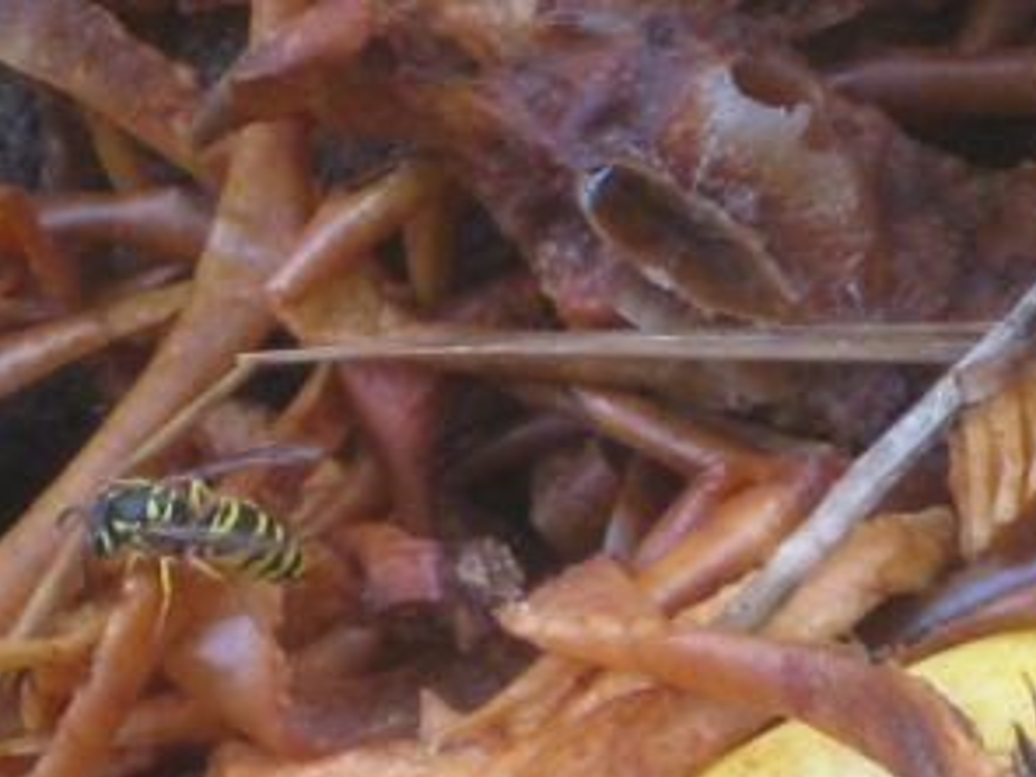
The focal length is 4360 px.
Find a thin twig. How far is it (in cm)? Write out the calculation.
Pixel: (663, 344)
Endpoints: (257, 351), (978, 337)
Apparent span = sqrt((978 - 257)^2 + (351 - 337)^2) = 721 px
Actual span ≈ 4.8 cm
Distance = focal length * actual span / apparent span = 4360 * 4.8 / 721 = 29.0 cm
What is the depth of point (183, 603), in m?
0.295
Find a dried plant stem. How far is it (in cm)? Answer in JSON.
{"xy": [911, 435], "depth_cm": 28.5}
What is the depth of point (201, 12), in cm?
32.5
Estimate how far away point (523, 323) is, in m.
0.312
